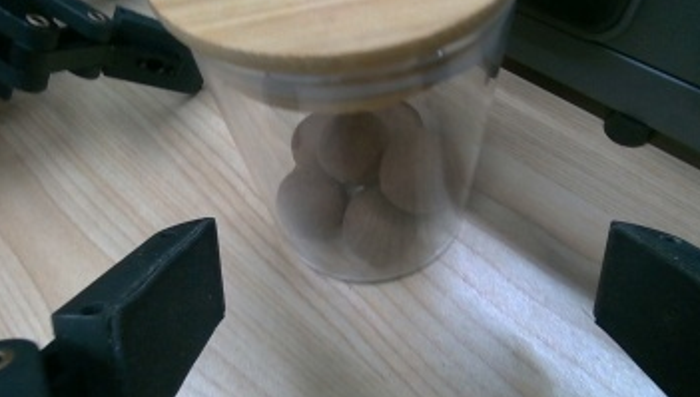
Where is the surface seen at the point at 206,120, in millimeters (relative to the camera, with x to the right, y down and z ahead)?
(-57, -31, 176)

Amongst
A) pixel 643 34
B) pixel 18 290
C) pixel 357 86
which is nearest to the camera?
pixel 357 86

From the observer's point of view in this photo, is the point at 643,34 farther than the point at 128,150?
No

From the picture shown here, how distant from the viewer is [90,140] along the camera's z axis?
177 mm

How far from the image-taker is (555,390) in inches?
4.34

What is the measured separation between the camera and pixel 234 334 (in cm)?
12.8

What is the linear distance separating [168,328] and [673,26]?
0.14 metres

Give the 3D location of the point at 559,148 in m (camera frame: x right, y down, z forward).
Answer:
(0.075, -0.018, 0.151)

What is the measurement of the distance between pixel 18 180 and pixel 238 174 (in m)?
0.09

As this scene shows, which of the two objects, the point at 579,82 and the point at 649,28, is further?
the point at 579,82

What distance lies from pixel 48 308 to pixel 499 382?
138 mm

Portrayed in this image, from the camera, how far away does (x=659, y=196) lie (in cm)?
13.7

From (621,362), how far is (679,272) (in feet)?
0.19

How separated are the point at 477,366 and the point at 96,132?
0.17 meters

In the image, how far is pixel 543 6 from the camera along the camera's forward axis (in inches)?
5.42

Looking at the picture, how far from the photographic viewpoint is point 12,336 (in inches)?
5.33

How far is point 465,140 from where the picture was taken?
88mm

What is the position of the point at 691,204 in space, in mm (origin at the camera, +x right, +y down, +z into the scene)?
(110, 2, 134)

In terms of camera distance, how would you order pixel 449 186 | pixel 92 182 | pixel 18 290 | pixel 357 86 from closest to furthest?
pixel 357 86, pixel 449 186, pixel 18 290, pixel 92 182

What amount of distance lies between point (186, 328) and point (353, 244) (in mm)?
48

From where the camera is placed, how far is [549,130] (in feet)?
0.51

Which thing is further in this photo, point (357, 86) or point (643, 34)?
point (643, 34)

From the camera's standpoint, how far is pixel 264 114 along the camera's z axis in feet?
0.23
